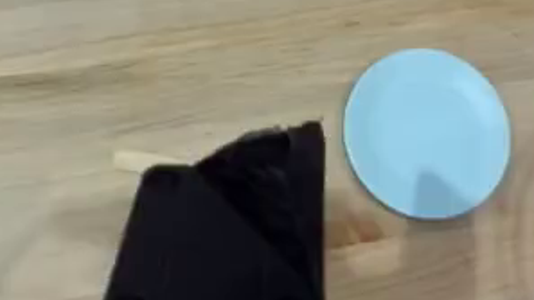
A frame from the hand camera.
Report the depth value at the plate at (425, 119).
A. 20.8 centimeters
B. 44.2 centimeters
B.

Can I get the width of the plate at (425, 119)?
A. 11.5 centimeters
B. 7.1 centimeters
A.

